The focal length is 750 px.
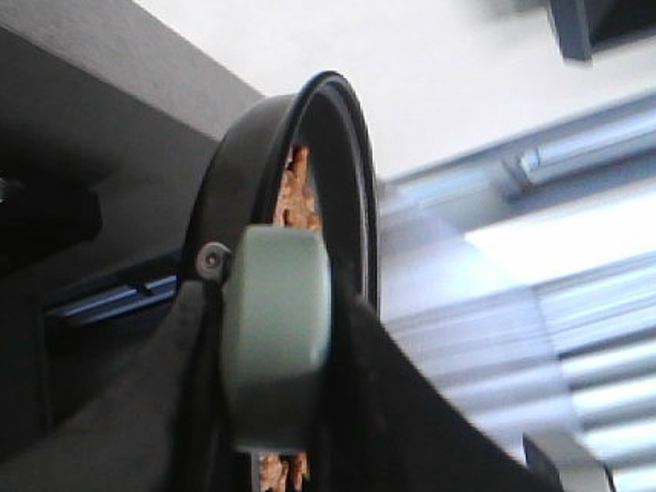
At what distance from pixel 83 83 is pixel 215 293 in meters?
0.416

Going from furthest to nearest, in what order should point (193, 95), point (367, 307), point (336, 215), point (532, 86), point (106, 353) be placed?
point (532, 86) > point (193, 95) > point (106, 353) > point (336, 215) > point (367, 307)

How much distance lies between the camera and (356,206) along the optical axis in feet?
0.942

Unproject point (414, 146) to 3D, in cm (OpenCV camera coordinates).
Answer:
(12.6, -14.5, 110.0)

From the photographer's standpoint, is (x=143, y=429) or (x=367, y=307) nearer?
(x=143, y=429)

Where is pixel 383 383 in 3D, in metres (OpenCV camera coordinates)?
(0.006, 0.015, 0.087)

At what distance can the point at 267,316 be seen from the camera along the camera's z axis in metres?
0.102

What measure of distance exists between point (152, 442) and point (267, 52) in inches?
27.52

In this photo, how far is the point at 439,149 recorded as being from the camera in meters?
1.139

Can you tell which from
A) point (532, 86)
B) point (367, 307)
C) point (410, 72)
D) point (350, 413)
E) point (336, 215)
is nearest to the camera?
point (350, 413)

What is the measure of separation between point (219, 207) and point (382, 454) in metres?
0.104

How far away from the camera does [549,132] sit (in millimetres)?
1155

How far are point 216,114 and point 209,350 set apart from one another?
615 mm

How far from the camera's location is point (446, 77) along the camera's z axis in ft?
2.910

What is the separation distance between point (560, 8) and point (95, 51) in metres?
0.391

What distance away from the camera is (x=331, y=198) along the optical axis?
11.03 inches

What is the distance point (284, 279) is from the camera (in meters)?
0.106

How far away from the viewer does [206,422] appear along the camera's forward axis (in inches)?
3.66

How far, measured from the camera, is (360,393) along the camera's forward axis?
0.284ft

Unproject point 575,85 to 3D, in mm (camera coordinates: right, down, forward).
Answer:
(324, -212, 1005)

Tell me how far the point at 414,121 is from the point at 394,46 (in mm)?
229

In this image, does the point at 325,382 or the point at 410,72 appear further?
the point at 410,72

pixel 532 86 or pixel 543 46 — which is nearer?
pixel 543 46
